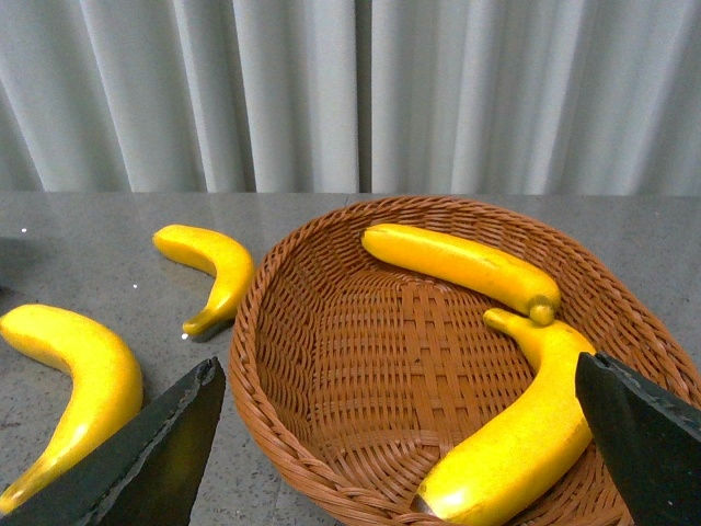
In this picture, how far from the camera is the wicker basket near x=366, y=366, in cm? 31.3 cm.
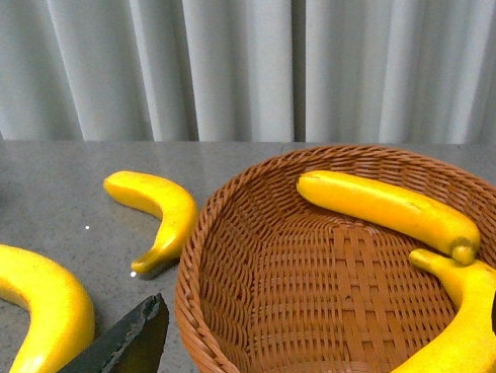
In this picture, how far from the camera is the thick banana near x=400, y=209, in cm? 36.3 cm.
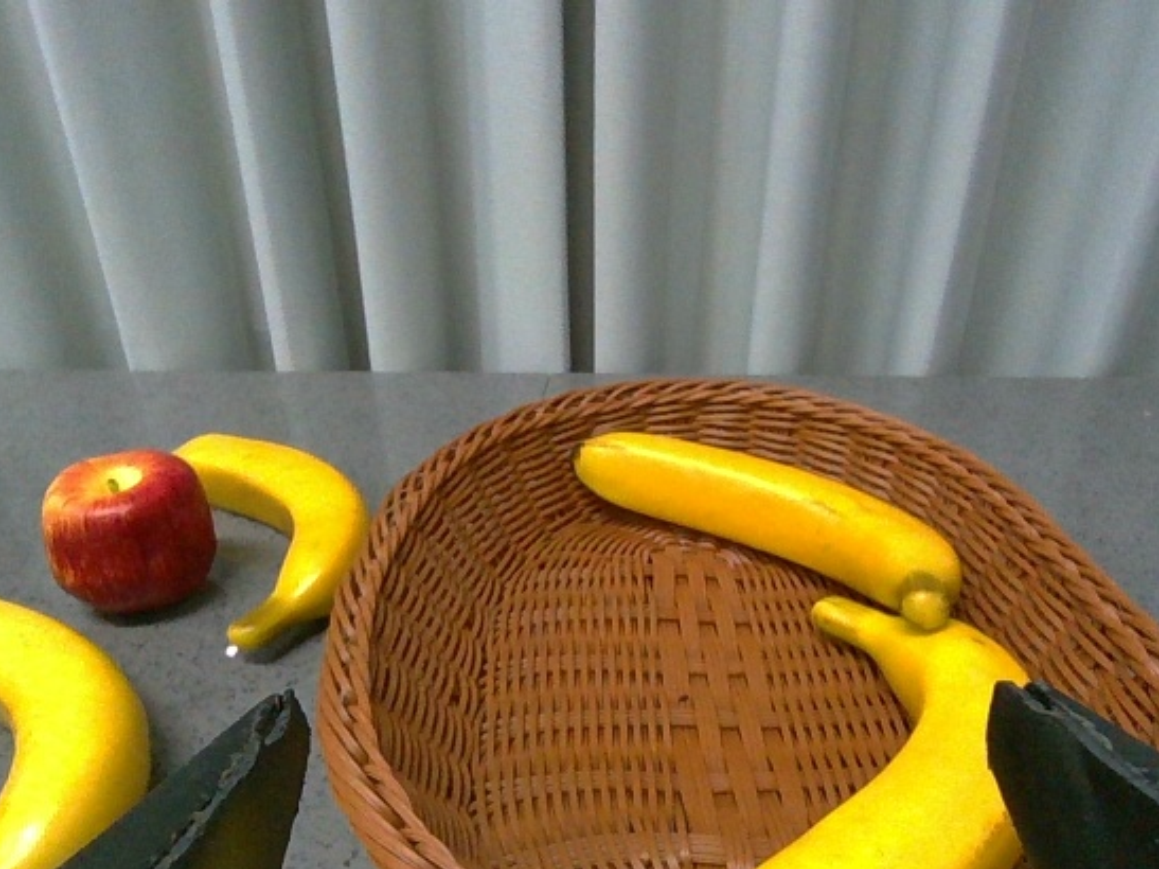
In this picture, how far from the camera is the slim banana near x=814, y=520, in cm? 35.6 cm.
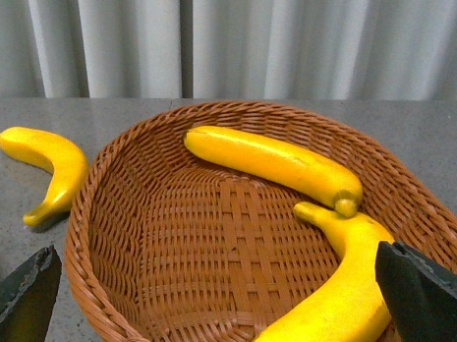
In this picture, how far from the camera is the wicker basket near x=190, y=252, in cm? 31.4 cm.
